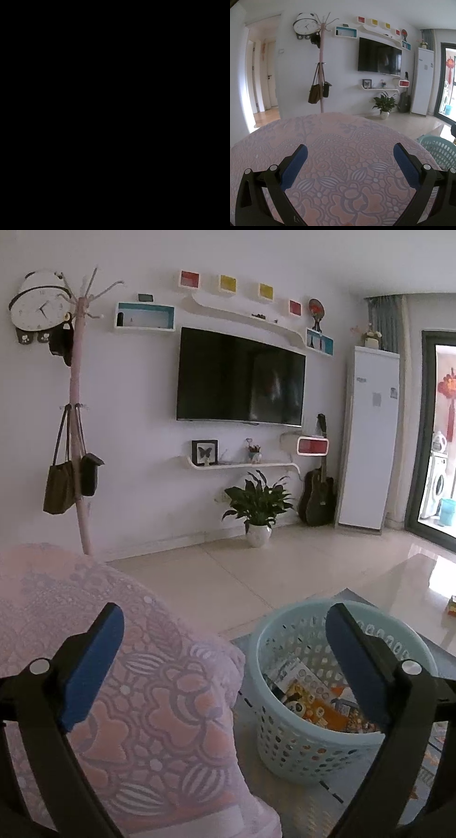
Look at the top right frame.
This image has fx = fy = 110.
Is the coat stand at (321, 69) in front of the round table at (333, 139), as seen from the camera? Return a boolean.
false
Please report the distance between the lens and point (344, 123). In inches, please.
14.0 inches
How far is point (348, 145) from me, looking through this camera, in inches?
10.1 inches
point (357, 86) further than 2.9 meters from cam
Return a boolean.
false
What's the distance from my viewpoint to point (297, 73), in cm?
143.1 centimeters
